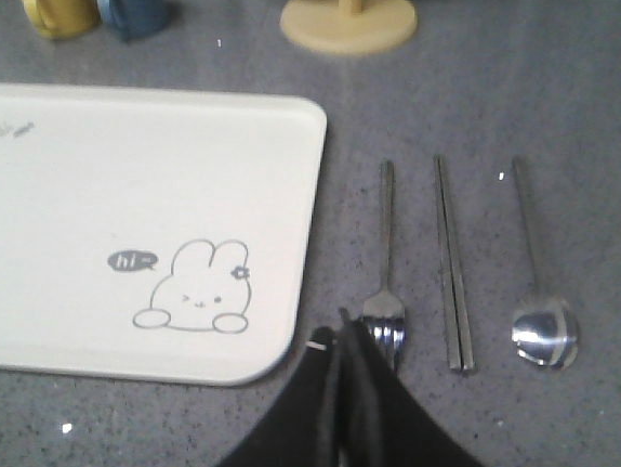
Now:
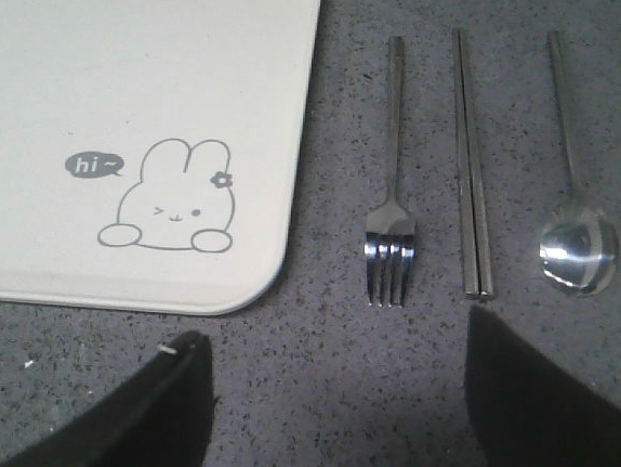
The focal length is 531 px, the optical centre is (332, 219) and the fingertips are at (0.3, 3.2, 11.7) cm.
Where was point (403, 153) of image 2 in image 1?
[394, 252]
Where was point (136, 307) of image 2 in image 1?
[164, 378]
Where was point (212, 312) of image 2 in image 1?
[229, 383]
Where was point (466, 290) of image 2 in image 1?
[451, 366]
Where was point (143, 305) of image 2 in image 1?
[169, 376]
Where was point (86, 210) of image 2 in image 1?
[123, 298]
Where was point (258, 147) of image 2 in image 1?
[271, 247]
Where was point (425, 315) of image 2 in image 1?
[415, 387]
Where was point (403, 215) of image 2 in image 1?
[394, 302]
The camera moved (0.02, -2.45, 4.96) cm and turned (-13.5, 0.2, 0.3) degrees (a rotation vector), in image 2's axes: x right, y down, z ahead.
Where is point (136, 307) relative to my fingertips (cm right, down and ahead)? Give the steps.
In image 1: (164, 378)
Lens distortion: small
Corrected for the turn = (164, 378) rotated by (13.5, -0.2, -0.3) degrees = (169, 249)
Shift in y = 249 - 307 = -58 px
Pixels from centre = 249 - 219 = 30 px
Depth = (focal length * move down - pixels from centre * move ahead) / shift = (531 * (-2.45) - 30 * 4.96) / (-58) = (-1300.95 - 148.8) / (-58) = -1449.75 / (-58) = 25.0 cm
Right of the camera = (x - centre x) * depth / focal length = (136 - 332) * 25.0 / 531 = -9.2 cm
Down from the camera = (y - centre y) * depth / focal length = (307 - 219) * 25.0 / 531 = 4.1 cm
Offset = (right, down, depth) - fingertips = (-9.2, 4.1, 25.0) - (0.3, 3.2, 11.7) = (-9.5, 0.9, 13.3) cm
Between the fingers? no
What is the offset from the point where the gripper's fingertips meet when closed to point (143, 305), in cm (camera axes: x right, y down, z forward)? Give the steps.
In image 1: (169, 376)
Lens distortion: small
Corrected for the turn = (169, 376) rotated by (13.5, -0.2, -0.3) degrees = (174, 247)
Shift in y = 247 - 305 = -58 px
Pixels from centre = 247 - 219 = 28 px
Depth = (focal length * move down - pixels from centre * move ahead) / shift = (531 * (-2.45) - 28 * 4.96) / (-58) = (-1300.95 - 138.88) / (-58) = -1439.83 / (-58) = 24.8 cm
Right of the camera = (x - centre x) * depth / focal length = (143 - 332) * 24.8 / 531 = -8.8 cm
Down from the camera = (y - centre y) * depth / focal length = (305 - 219) * 24.8 / 531 = 4.0 cm
Offset = (right, down, depth) - fingertips = (-8.8, 4.0, 24.8) - (0.3, 3.2, 11.7) = (-9.1, 0.8, 13.1) cm
Between the fingers? no
